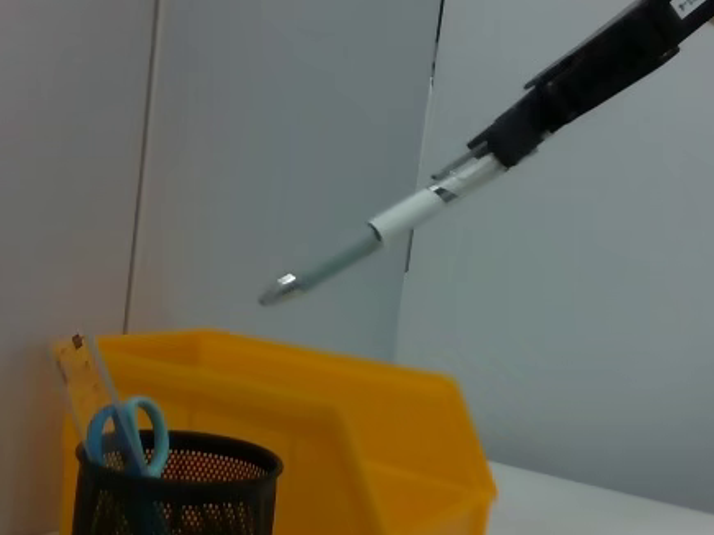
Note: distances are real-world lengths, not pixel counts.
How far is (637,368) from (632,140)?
0.21 meters

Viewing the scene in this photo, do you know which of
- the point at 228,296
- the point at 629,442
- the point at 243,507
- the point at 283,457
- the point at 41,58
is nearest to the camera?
the point at 243,507

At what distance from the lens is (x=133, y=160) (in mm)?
603

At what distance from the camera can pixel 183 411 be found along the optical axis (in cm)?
50.0

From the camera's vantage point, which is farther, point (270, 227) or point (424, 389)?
point (270, 227)

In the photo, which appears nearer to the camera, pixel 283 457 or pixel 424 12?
pixel 283 457

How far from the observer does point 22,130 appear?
0.52m

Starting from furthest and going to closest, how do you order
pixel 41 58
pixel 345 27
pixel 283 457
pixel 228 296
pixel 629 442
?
pixel 629 442 → pixel 345 27 → pixel 228 296 → pixel 41 58 → pixel 283 457

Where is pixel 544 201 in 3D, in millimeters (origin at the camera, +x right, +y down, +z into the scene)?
(174, -62, 940)

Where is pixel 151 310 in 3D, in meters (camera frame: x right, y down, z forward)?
(-0.132, 0.028, 0.638)

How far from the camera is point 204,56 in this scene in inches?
25.66

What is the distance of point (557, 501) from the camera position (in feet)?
2.61

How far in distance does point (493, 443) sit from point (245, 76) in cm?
45.0

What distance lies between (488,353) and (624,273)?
144mm

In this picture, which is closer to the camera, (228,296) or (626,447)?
(228,296)

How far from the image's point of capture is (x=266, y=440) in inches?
18.75

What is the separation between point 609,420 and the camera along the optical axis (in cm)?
92.6

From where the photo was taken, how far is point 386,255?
3.070ft

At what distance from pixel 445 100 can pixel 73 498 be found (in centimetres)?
56.6

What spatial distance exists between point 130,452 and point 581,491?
0.53 m

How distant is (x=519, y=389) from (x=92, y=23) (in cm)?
55.2

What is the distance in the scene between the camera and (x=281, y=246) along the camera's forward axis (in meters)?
0.77

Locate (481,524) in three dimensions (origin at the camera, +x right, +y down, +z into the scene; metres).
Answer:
(0.069, 0.143, 0.553)
